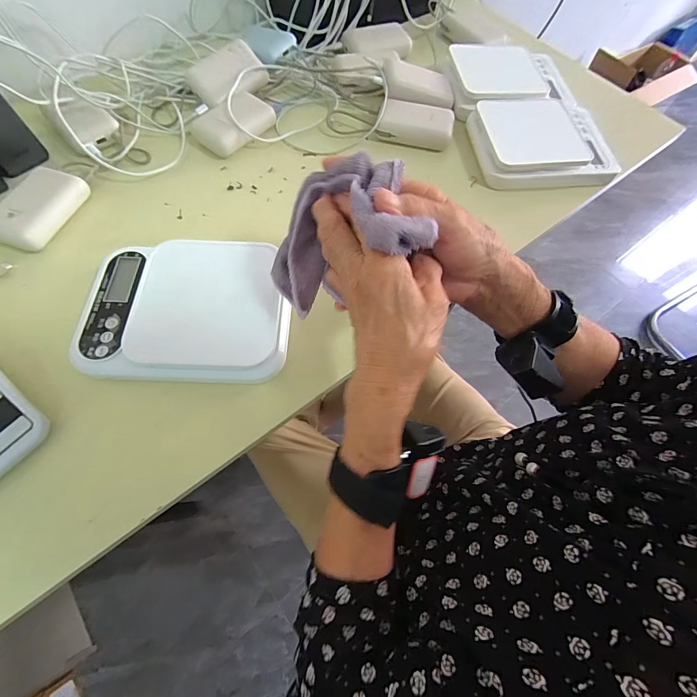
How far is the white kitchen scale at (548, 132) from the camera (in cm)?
45.1
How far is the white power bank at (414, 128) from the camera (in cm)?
45.7
